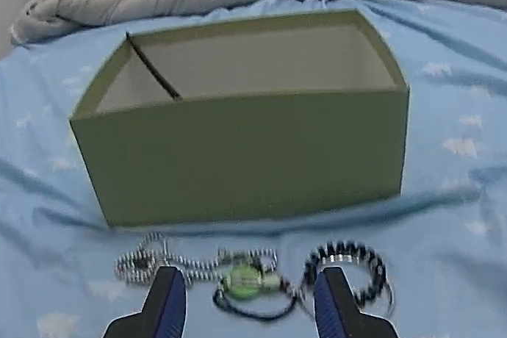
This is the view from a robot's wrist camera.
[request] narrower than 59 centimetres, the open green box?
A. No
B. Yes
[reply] B.
